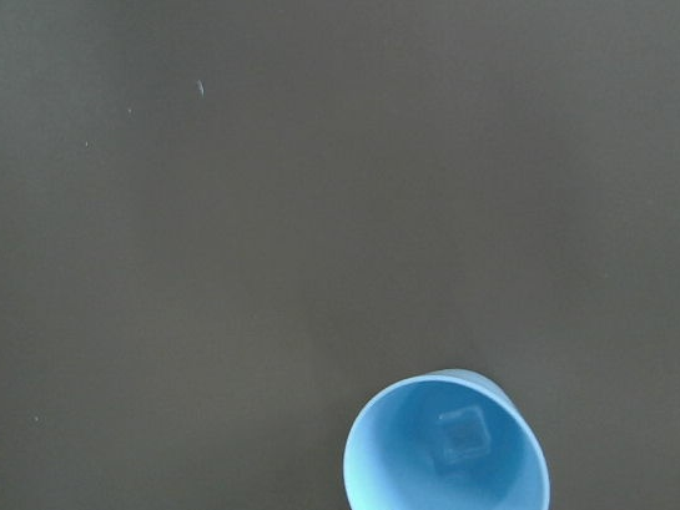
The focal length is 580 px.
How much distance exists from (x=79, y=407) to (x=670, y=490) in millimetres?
331

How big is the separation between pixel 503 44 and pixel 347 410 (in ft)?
0.69

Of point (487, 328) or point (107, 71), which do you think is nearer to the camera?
point (487, 328)

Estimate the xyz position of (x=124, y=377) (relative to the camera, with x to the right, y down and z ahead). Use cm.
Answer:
(-13.3, 7.6, 35.5)

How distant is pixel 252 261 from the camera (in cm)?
33.3

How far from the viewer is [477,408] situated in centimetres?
29.0

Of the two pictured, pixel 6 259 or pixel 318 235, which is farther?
pixel 6 259

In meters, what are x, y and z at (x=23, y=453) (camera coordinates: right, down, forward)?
(-0.208, 0.130, 0.374)

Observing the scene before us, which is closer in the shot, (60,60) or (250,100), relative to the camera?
(250,100)

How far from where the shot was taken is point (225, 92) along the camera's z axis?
0.34 m

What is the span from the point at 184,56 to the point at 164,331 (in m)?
0.17

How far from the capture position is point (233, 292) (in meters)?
0.34

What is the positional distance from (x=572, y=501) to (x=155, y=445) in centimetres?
23.2

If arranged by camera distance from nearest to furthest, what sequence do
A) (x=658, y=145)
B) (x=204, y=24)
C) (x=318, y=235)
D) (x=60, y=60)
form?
1. (x=658, y=145)
2. (x=318, y=235)
3. (x=204, y=24)
4. (x=60, y=60)

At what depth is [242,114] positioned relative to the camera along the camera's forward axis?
0.34 m

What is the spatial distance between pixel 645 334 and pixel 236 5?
28.6 centimetres

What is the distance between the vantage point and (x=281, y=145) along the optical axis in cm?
33.0

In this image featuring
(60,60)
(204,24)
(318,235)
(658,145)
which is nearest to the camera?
(658,145)

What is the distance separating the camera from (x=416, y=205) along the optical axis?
1.008ft

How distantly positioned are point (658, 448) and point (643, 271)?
0.270ft

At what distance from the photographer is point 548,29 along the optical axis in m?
0.29

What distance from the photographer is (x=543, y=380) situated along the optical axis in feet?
0.94

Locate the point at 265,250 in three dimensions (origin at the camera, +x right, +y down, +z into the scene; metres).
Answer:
(-0.043, -0.003, 0.331)
